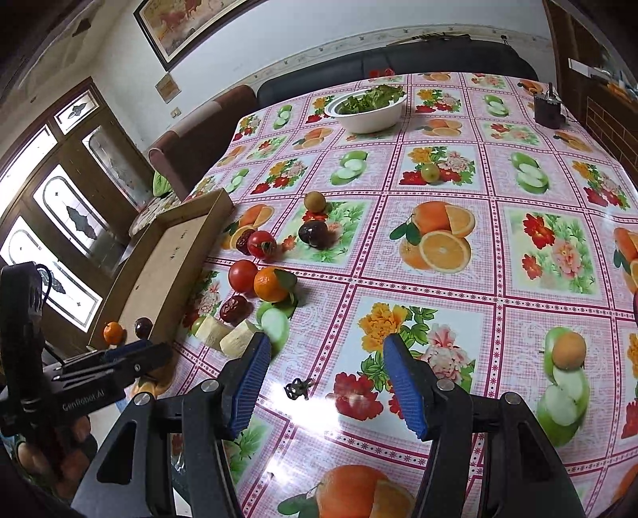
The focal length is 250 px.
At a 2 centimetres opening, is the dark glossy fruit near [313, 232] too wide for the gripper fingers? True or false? True.
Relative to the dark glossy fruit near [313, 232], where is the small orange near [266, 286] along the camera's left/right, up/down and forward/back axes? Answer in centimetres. Left: 3.8 centimetres, then down: 5.1 centimetres, then back: 3.5 centimetres.
